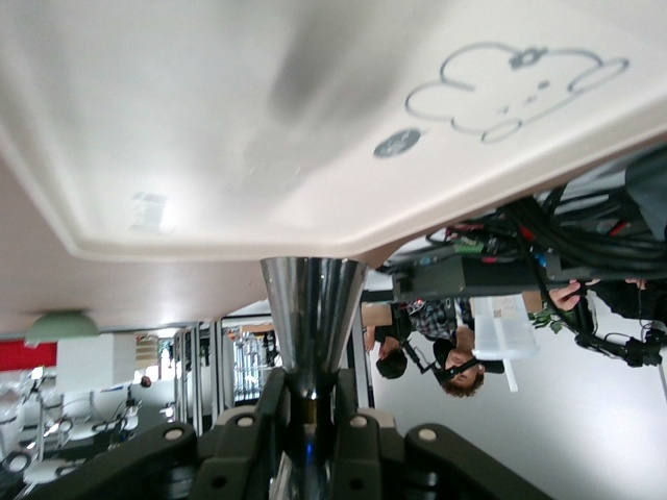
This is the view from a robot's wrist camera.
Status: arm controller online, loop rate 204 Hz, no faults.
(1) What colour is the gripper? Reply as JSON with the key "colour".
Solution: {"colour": "black"}
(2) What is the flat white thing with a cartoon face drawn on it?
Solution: a tray
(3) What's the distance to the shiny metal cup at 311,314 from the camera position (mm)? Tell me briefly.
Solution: 130 millimeters.
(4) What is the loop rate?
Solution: 204 Hz
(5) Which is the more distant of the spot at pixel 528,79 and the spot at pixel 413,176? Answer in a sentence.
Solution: That's the spot at pixel 413,176.
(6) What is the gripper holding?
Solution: a shiny metal jigger
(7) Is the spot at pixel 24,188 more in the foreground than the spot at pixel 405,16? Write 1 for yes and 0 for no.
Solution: 0
